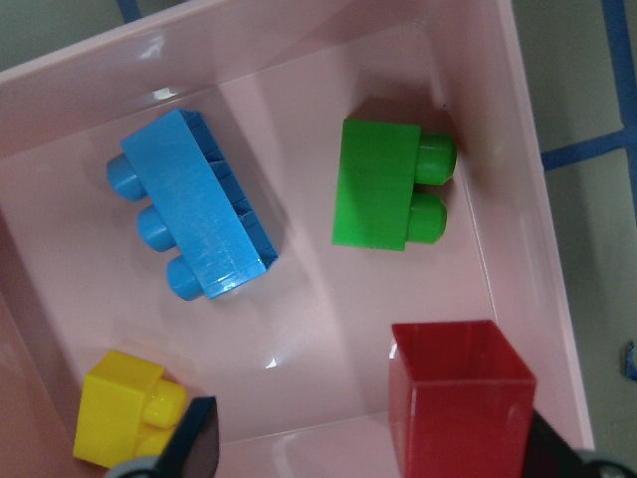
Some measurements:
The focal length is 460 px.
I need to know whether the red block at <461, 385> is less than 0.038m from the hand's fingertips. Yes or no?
No.

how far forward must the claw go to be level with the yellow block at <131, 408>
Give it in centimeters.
11.1

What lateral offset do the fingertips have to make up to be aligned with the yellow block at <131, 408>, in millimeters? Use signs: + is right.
-125

